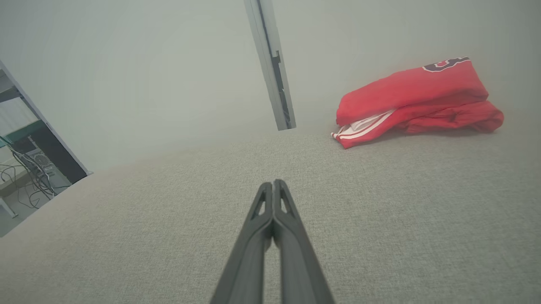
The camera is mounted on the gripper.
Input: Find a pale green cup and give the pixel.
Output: I can't find the pale green cup in this picture.
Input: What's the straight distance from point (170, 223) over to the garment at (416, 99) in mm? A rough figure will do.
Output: Around 391 mm, point to point.
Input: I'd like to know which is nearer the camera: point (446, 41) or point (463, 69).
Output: Point (463, 69) is in front.
